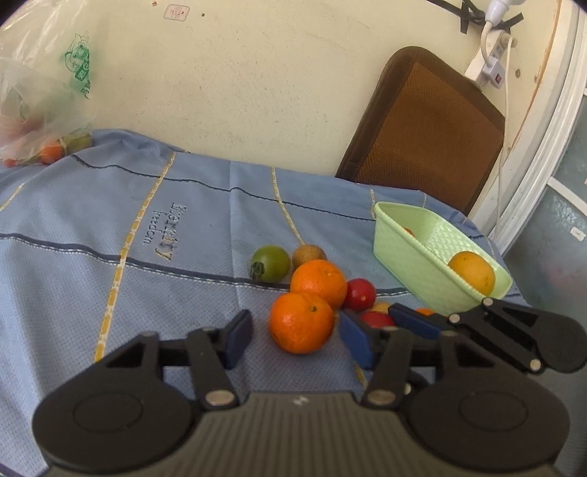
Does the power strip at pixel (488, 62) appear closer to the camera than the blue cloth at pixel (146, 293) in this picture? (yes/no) No
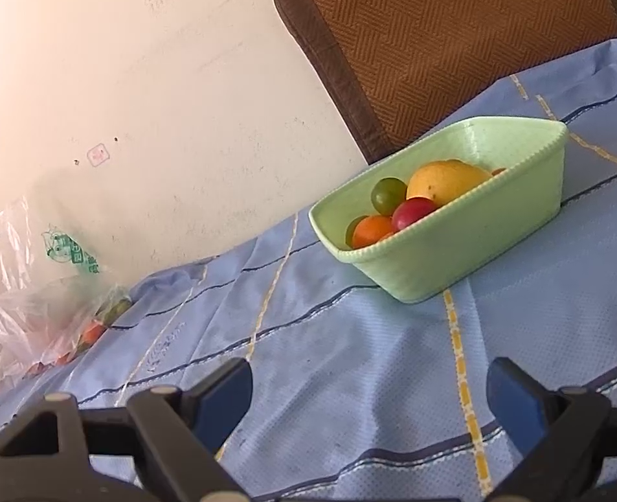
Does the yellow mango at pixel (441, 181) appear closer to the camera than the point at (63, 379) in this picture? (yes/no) Yes
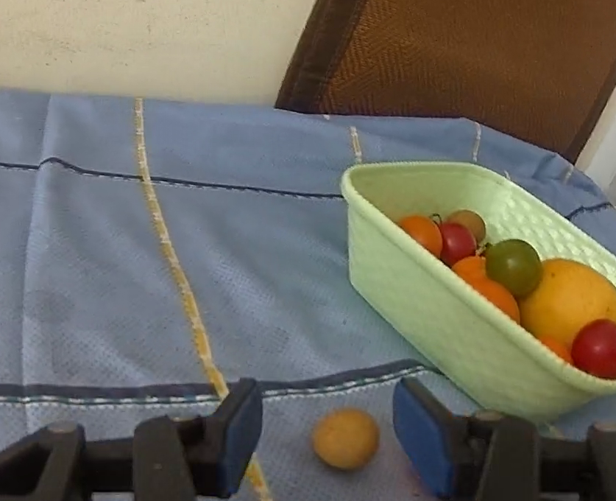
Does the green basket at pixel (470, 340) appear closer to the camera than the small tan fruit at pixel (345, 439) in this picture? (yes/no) No
